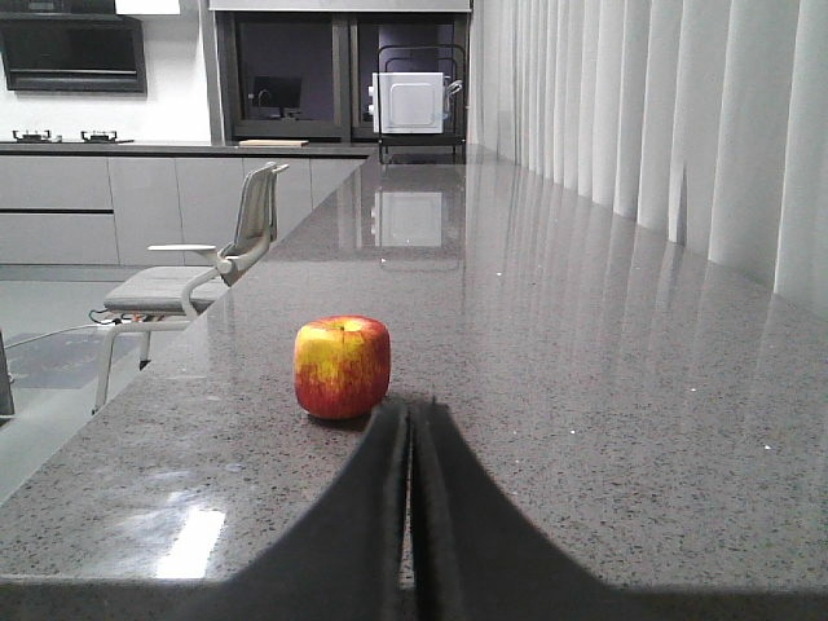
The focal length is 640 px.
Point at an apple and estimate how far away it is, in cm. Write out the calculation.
Pixel: (342, 366)
Endpoints: (342, 316), (342, 419)
Apparent size = 419 - 316 = 103 px
True size ≈ 7.4 cm
Distance from the camera = focal length × true size / apparent size = 640 × 7.4 / 103 = 46.0 cm
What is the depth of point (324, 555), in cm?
7.2
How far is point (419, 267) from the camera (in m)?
0.907
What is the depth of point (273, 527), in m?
0.333
